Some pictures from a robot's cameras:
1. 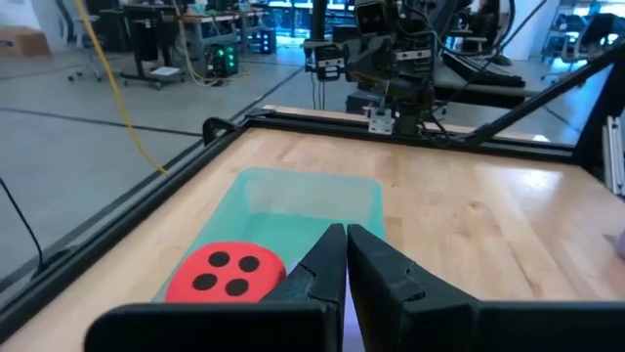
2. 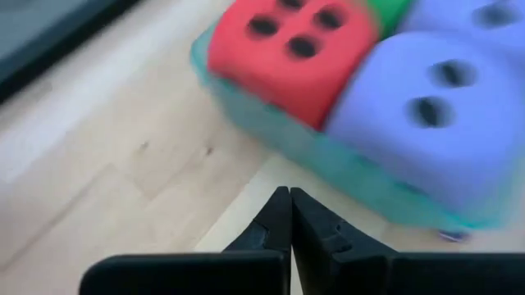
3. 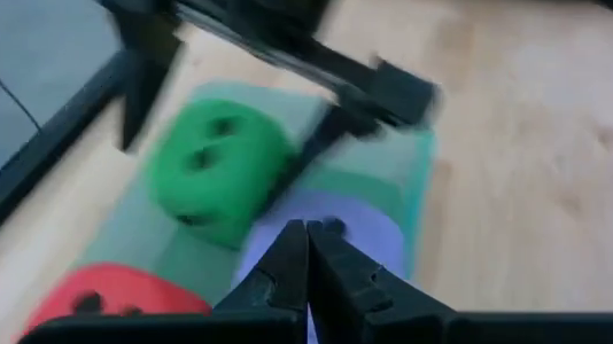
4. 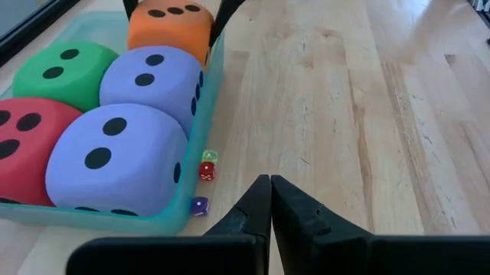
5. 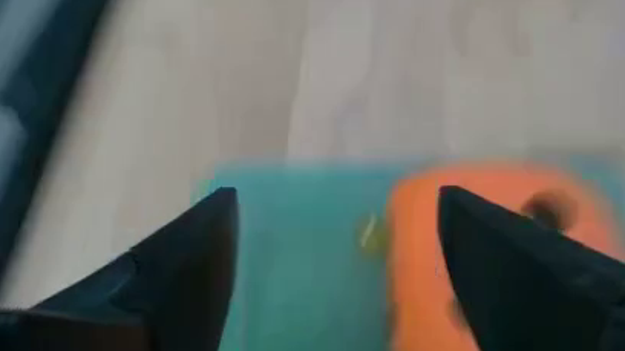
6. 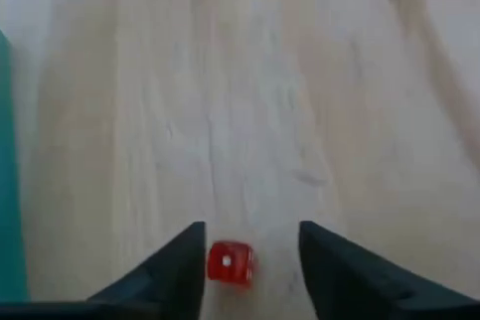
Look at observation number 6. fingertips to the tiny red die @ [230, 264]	Left by 7 millimeters; down by 11 millimeters; back by 3 millimeters.
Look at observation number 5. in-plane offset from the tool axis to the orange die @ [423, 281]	Right by 34 millimeters; down by 54 millimeters.
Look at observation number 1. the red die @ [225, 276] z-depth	241 millimeters.
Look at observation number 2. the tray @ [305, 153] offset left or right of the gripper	Right by 15 millimeters.
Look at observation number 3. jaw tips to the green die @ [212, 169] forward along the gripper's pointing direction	99 millimeters.
